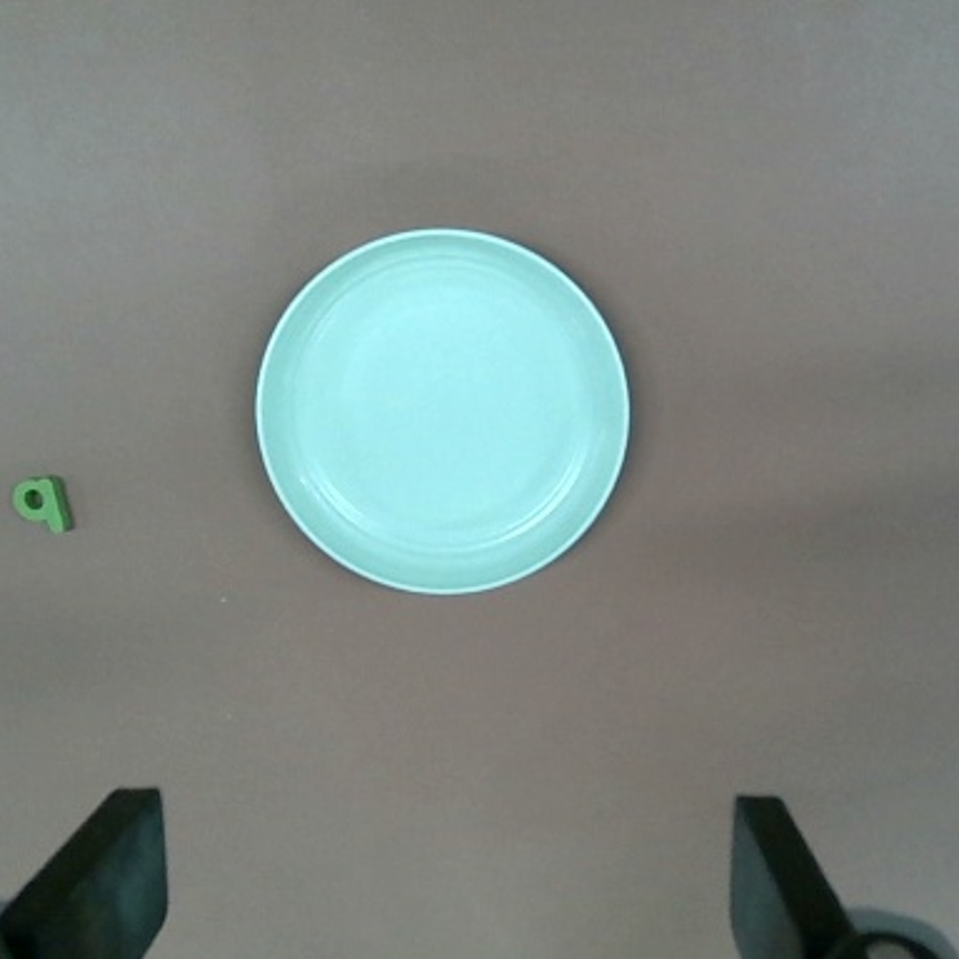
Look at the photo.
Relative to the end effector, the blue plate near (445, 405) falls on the left.
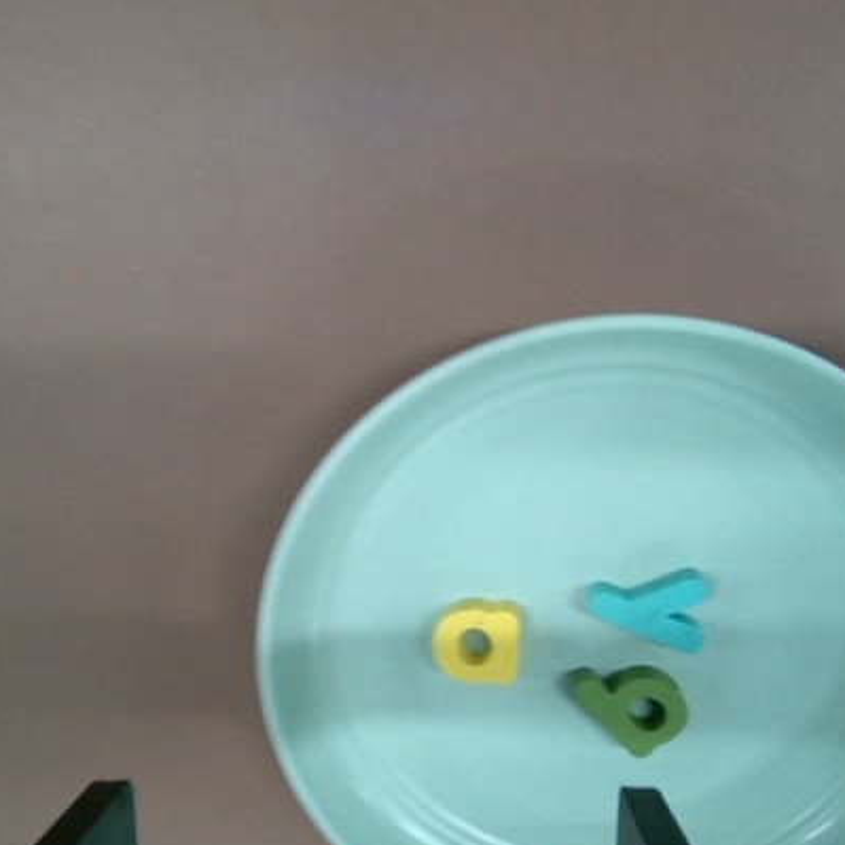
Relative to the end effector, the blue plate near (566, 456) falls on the right.
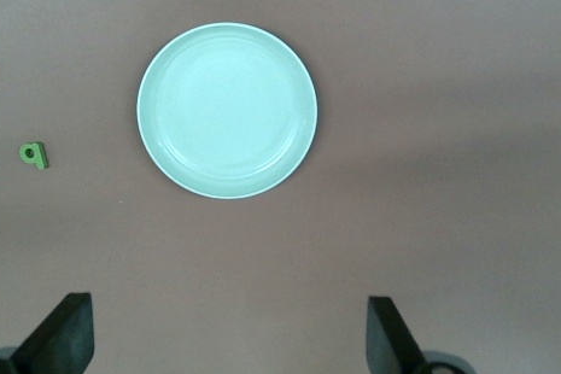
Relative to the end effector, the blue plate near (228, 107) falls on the left.
